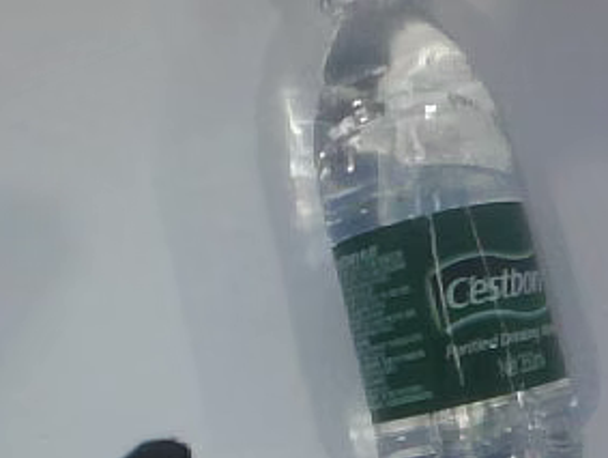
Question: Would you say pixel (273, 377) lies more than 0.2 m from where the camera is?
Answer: yes

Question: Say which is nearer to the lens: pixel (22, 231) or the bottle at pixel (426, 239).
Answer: Between pixel (22, 231) and the bottle at pixel (426, 239), the one closer to the camera is the bottle at pixel (426, 239).

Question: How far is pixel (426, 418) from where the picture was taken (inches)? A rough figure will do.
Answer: Along the camera's viewing axis, pixel (426, 418) is 11 in out.

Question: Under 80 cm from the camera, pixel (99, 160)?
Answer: yes

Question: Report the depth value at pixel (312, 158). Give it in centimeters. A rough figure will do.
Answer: The z-distance from the camera to pixel (312, 158) is 35 cm.

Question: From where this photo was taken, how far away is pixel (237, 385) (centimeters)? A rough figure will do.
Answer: Pixel (237, 385) sits 34 cm from the camera.

